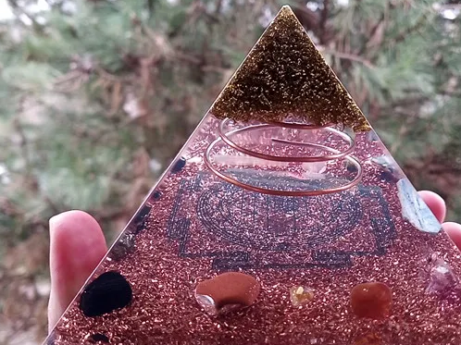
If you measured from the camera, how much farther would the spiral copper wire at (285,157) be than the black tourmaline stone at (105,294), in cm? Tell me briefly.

By about 3.2 centimeters.

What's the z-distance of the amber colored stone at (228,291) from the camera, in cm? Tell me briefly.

That's 20.1 centimeters.

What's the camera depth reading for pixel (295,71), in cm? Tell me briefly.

Close to 21.9 centimeters.

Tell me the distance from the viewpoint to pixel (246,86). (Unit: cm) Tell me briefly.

Somewhere near 22.0 centimeters.

